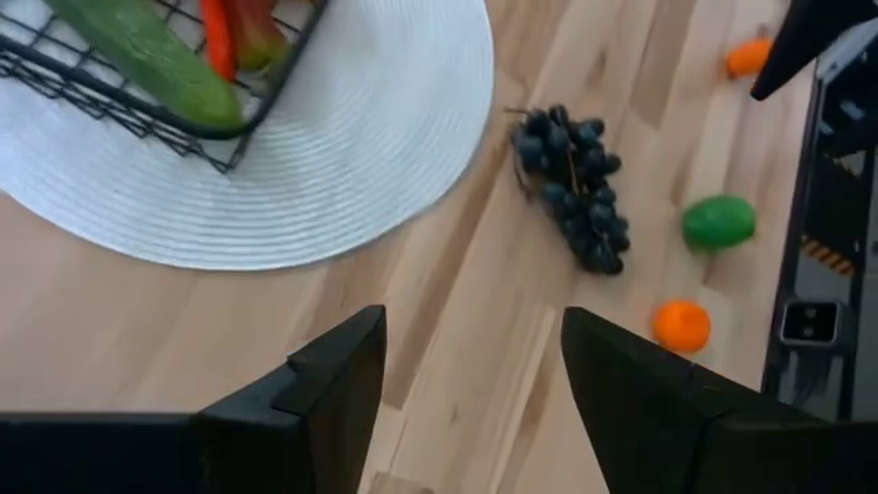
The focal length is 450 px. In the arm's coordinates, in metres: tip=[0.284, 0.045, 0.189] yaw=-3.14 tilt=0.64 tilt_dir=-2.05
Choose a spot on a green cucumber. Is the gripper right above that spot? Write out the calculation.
Green cucumber: at (151, 62)
Going straight down, the gripper lands at: (358, 340)
Offset right in the picture ≈ -0.135 m
Offset up in the picture ≈ 0.160 m
Picture right, in the arm's axes = (cos(yaw), sin(yaw)) = (cos(-3.14), sin(-3.14)) = (-1.000, -0.002)
Picture up, in the arm's axes = (-sin(yaw), cos(yaw)) = (0.002, -1.000)
Move = offset right × picture right + offset up × picture up = -0.135 × (-1.000, -0.002) + 0.160 × (0.002, -1.000) = (0.135, -0.160) m
Goal = tip + move = (0.284, 0.045) + (0.135, -0.160) = (0.419, -0.115) m
Distance to move = √(0.135² + (-0.160)²) = 0.209 m
Lined up (within 0.02 m)? 0.209 ≥ 0.02, so no
